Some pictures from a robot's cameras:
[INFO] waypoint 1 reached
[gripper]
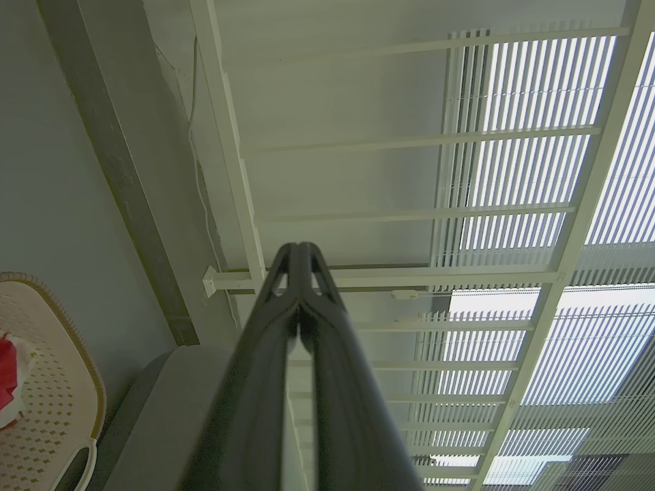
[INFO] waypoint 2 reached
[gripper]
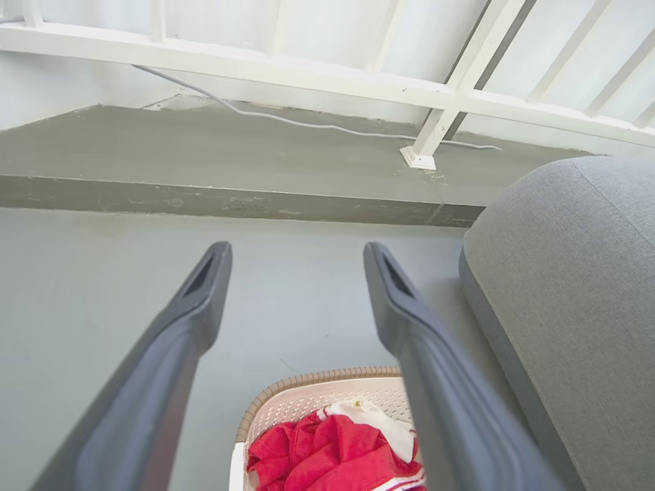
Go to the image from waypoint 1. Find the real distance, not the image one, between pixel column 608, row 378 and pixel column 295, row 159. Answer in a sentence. Going straight from pixel column 608, row 378 to pixel column 295, row 159 covers 146.6 centimetres.
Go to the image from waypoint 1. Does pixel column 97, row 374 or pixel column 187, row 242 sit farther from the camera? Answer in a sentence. Between pixel column 97, row 374 and pixel column 187, row 242, the more distant from the lens is pixel column 187, row 242.
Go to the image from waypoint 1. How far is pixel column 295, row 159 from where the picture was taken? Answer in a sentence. The range from the camera to pixel column 295, row 159 is 100.8 centimetres.
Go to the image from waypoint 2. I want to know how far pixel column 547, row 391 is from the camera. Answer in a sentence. Seen from the camera, pixel column 547, row 391 lies at a depth of 45.6 centimetres.
